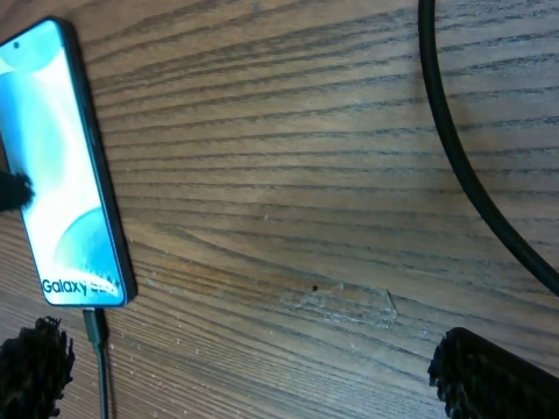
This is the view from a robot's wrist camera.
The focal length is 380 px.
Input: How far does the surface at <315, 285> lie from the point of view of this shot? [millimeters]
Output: 168 millimeters or so.
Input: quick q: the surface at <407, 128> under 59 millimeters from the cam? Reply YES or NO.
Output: NO
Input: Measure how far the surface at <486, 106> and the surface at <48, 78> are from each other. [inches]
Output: About 8.1 inches apart.
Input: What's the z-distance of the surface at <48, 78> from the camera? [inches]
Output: That's 7.6 inches.
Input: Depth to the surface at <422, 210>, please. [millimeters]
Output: I'd say 145 millimeters.
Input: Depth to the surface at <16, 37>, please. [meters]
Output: It's about 0.196 meters away.
